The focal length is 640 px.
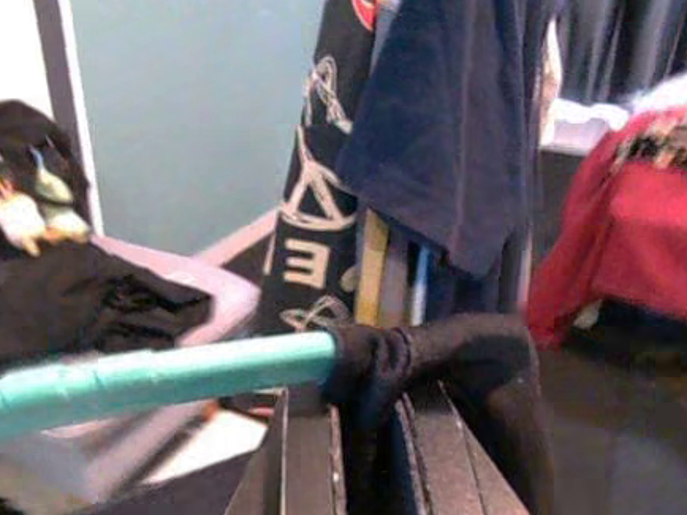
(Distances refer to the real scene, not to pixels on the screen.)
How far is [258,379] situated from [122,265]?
1.03 meters

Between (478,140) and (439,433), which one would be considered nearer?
(439,433)

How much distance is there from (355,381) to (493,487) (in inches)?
0.90

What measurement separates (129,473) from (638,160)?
1.24m

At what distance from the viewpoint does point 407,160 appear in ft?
1.18

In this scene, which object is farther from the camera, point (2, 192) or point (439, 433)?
point (2, 192)

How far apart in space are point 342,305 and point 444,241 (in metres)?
0.10

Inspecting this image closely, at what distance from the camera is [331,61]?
0.41 meters

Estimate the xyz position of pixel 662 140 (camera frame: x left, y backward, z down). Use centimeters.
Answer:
(-70.2, -149.4, -25.7)

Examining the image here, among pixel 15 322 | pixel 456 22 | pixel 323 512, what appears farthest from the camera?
pixel 15 322

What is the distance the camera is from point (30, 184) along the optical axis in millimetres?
1038

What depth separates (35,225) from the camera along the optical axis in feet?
3.33

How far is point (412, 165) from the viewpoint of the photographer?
1.176 feet

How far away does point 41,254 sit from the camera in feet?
3.32

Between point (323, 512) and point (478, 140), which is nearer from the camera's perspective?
point (323, 512)

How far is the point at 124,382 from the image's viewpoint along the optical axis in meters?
0.09

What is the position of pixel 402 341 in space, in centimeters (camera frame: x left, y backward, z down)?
(-0.8, -8.8, 1.1)

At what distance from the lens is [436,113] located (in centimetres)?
35.1

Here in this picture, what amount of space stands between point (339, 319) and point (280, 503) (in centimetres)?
36.2

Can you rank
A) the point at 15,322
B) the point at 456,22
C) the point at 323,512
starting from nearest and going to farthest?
1. the point at 323,512
2. the point at 456,22
3. the point at 15,322

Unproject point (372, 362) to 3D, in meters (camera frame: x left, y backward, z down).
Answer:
(-0.004, -0.087, 0.014)

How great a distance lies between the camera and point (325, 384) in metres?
0.09

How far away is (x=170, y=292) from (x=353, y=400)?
1016mm
